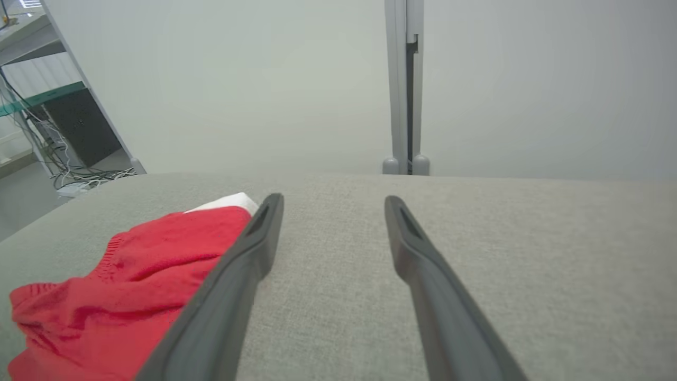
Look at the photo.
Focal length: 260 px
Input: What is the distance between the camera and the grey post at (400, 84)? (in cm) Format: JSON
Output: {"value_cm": 54.1}
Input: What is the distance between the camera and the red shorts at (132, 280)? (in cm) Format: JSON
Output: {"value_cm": 18.8}
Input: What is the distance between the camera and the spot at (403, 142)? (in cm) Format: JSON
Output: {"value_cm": 60.8}
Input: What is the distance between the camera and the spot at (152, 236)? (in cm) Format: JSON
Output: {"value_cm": 21.1}
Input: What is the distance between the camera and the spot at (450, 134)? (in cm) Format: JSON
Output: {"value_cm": 57.1}
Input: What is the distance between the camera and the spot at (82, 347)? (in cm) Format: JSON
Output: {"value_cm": 15.6}
